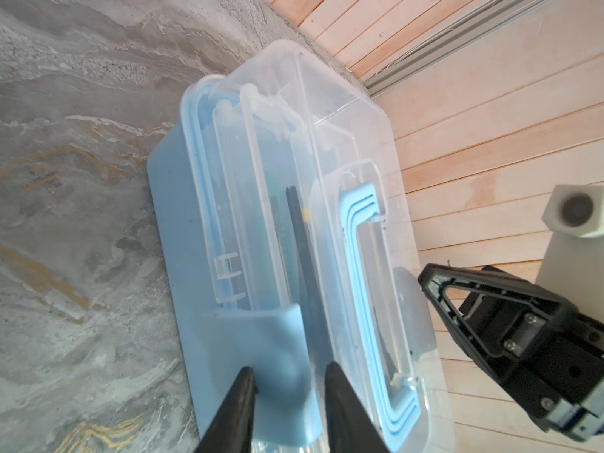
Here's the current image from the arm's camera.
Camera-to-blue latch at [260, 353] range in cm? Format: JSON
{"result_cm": 9.3}
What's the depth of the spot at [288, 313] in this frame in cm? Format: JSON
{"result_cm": 9.3}
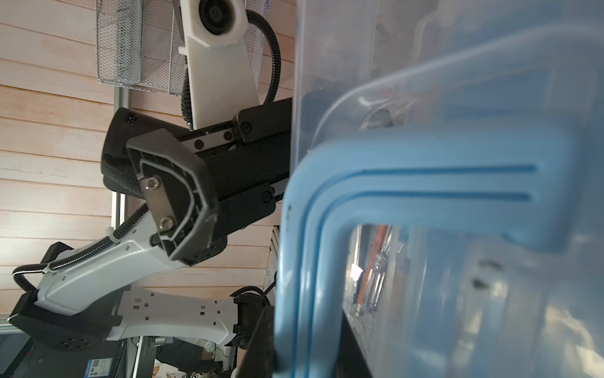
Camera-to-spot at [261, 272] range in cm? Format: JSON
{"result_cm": 89.3}
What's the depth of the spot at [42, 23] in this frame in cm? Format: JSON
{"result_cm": 51.7}
